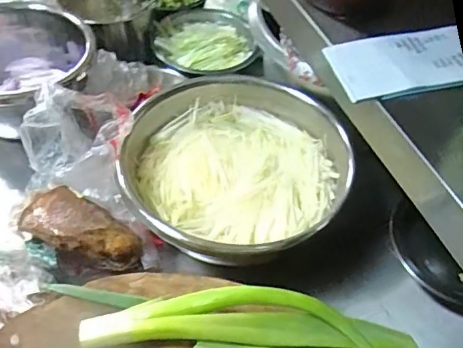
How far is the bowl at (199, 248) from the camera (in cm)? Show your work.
Edges: (116, 171), (355, 171)
Physical size ≈ 28.5 cm
Size in the image = 355 − 116 = 239 px
Focal length ≈ 480 px
Depth = focal length × physical size / size in the image = 480 × 28.5 / 239 = 57.2 cm
